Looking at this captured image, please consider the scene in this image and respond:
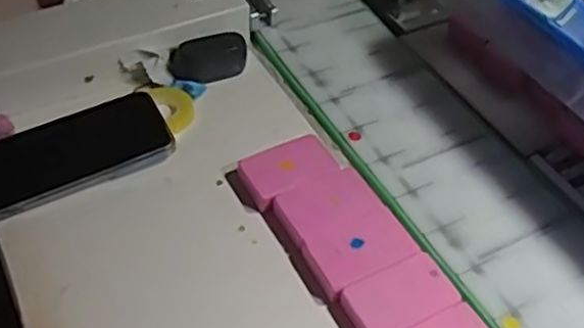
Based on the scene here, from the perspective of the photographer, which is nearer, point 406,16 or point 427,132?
point 427,132

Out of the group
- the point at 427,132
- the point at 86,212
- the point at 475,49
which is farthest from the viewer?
the point at 475,49

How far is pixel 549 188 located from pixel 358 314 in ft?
0.66

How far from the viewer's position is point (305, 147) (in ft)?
1.70

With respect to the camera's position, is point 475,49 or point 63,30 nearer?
point 63,30

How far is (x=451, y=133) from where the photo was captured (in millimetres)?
555

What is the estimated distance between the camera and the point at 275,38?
62.7 centimetres

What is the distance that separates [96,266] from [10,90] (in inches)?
6.84

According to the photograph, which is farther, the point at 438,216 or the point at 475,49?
the point at 475,49

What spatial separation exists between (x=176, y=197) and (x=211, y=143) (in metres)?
0.06

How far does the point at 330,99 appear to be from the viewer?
1.876 ft

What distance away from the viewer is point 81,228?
0.47 meters

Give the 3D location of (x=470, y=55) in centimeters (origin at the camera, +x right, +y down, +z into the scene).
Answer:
(17.0, -10.3, 63.7)

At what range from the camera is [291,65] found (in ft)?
1.98

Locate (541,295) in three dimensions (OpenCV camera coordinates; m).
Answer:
(0.167, 0.088, 0.446)

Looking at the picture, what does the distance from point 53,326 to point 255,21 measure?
1.057 feet

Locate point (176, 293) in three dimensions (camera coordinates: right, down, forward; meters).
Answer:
(-0.079, 0.088, 0.456)

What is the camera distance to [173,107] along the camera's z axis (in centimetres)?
56.0

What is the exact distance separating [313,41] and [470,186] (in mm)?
209

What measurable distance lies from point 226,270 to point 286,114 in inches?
5.57

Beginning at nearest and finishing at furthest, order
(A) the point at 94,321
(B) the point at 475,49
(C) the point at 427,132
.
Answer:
(A) the point at 94,321 → (C) the point at 427,132 → (B) the point at 475,49

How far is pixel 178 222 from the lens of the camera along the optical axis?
48.5 centimetres

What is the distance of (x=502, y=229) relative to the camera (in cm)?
48.3
